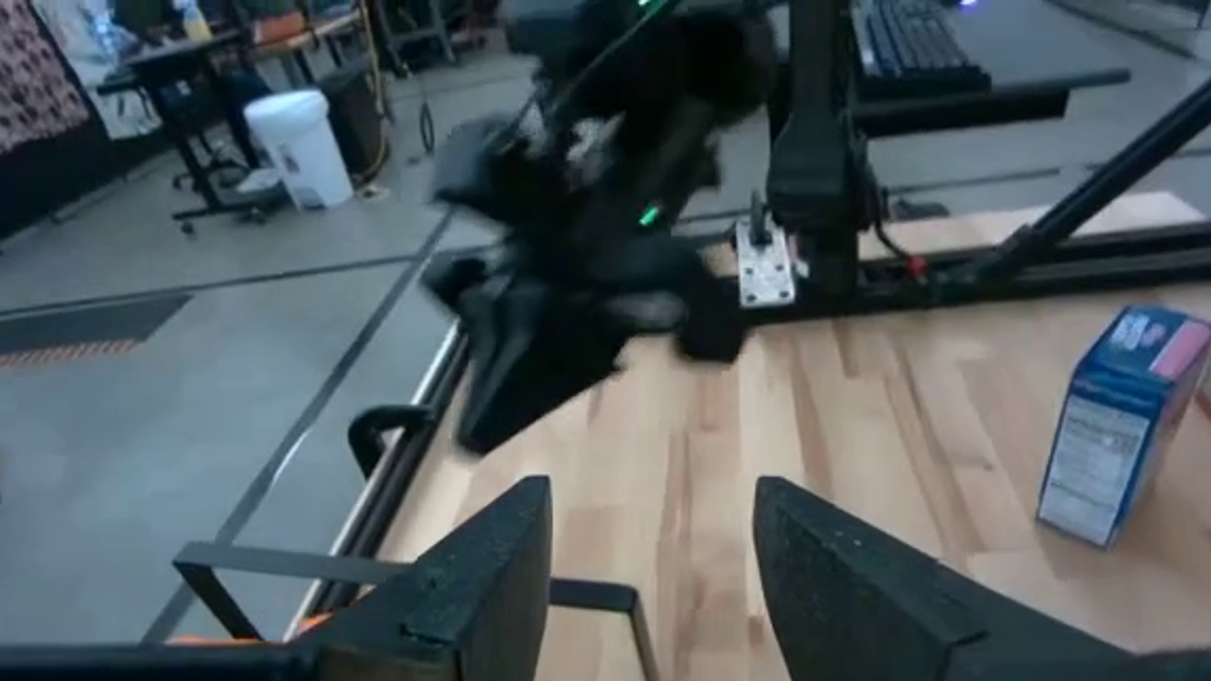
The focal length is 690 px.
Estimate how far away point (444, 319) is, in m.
2.611
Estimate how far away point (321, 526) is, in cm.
182.7
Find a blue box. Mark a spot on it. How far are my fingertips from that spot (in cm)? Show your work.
Where the fingertips would meet: pixel (655, 505), depth ~ 11.0 cm
Blue box: pixel (1131, 382), depth ~ 33.8 cm
Ahead = object depth - fingertip depth = 33.8 - 11.0 = 22.8 cm
Right of the fingertips ~ 26.0 cm
Down from the fingertips ~ -2.1 cm
Distance = sqrt(ahead**2 + right**2 + down**2) = sqrt(22.8**2 + 26.0**2 + (-2.1)**2) = 34.6 cm
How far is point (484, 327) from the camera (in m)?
0.315
